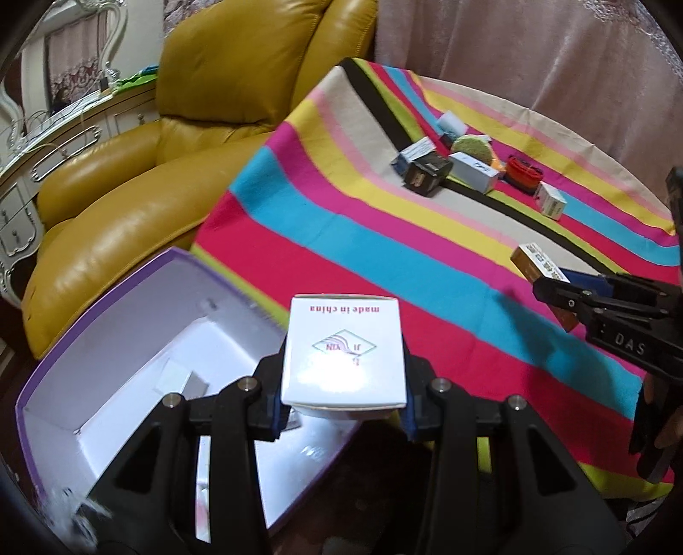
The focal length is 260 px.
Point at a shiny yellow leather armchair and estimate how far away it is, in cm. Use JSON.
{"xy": [238, 64], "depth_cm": 37.8}
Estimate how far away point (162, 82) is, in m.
0.520
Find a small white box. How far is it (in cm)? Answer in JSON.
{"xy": [345, 369], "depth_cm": 8.2}
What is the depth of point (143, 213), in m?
0.236
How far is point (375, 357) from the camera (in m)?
0.085
